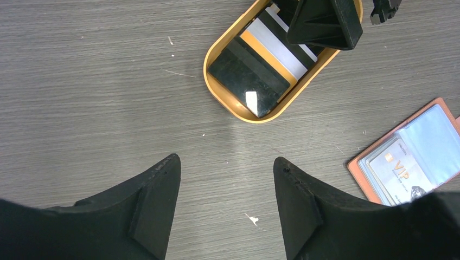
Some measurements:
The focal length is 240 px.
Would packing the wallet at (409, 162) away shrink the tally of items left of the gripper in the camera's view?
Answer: no
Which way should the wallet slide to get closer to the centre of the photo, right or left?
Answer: left
